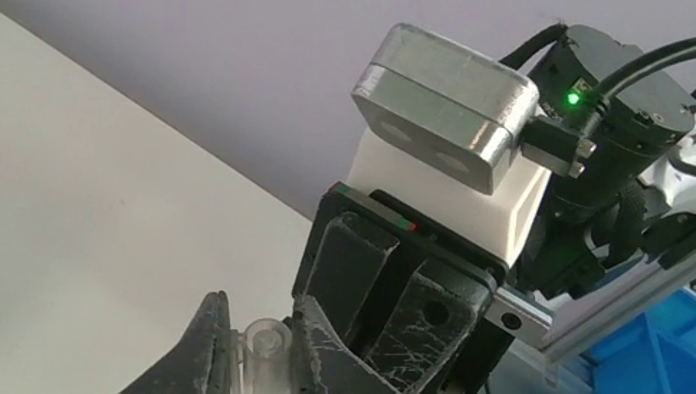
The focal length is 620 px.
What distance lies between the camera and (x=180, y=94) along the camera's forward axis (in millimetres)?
871

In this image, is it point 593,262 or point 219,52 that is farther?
point 219,52

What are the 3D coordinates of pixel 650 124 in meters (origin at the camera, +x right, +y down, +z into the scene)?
(0.101, -0.024, 0.223)

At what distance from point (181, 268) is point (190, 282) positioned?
0.02 metres

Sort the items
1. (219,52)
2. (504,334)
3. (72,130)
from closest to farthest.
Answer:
1. (504,334)
2. (72,130)
3. (219,52)

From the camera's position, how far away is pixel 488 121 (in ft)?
0.52

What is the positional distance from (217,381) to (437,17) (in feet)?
2.31

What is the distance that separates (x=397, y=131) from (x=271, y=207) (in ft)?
2.20

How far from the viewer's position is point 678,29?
2.283 ft

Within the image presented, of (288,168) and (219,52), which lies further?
(288,168)

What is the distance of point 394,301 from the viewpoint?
19.3 centimetres

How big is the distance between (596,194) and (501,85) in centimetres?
10.4

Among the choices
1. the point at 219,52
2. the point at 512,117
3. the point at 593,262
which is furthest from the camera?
the point at 219,52

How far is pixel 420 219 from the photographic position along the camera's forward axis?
0.20 metres

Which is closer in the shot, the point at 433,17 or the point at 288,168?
the point at 433,17

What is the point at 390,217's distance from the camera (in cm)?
19.6

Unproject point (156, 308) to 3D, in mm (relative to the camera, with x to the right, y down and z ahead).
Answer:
(-202, 117, 625)

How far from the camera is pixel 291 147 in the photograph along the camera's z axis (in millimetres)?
873

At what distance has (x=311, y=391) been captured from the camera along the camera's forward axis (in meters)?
0.09

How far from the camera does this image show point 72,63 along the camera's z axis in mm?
816

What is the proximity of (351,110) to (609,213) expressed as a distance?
21.77 inches

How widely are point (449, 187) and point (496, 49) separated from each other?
1.941 ft

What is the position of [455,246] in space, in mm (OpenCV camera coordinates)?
(33, 16, 197)
